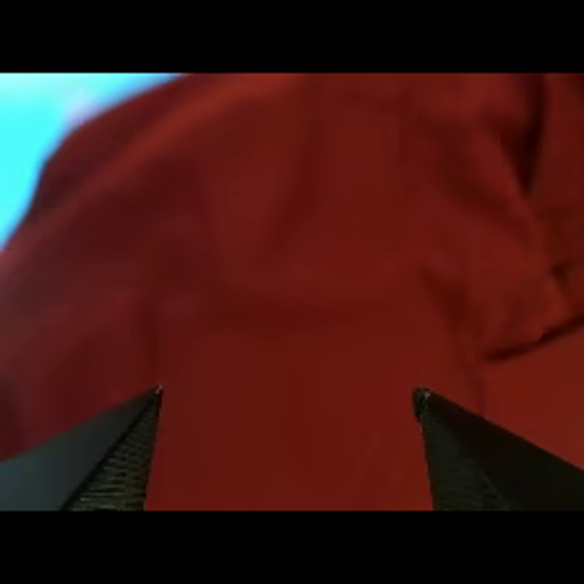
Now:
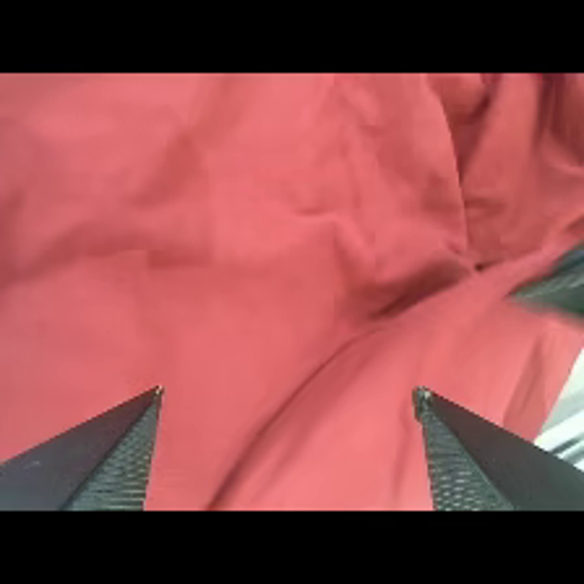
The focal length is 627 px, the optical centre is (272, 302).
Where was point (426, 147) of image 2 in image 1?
[490, 169]
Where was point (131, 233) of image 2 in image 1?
[248, 294]
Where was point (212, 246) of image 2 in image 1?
[315, 292]
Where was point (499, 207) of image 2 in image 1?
[571, 208]
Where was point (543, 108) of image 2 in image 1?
out of view
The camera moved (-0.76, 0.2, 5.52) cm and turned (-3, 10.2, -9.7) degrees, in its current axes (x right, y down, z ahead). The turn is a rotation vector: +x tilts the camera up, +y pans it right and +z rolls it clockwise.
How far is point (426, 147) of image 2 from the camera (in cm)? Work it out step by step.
In image 1: (490, 169)
Lens distortion: small
With the camera's turn undone = (490, 169) rotated by (3, -10.2, 9.7) degrees = (394, 170)
Disparity in x = 394 - 426 = -32 px
Pixels from centre = 394 - 272 = 122 px
Depth = (focal length * move right - pixels from centre * move ahead) / disparity = (627 * (-0.76) - 122 * 5.52) / (-32) = (-476.52 - 673.44) / (-32) = -1149.96 / (-32) = 35.9 cm
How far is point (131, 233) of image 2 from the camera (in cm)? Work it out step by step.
In image 1: (248, 294)
Lens distortion: small
With the camera's turn undone = (248, 294) rotated by (3, -10.2, 9.7) degrees = (139, 247)
Disparity in y = 247 - 233 = 14 px
Pixels from centre = 247 - 302 = -55 px
Depth = (focal length * move down - pixels from centre * move ahead) / disparity = (627 * 0.2 - (-55) * 5.52) / 14 = (125.4 - (-303.6)) / 14 = 429 / 14 = 30.6 cm
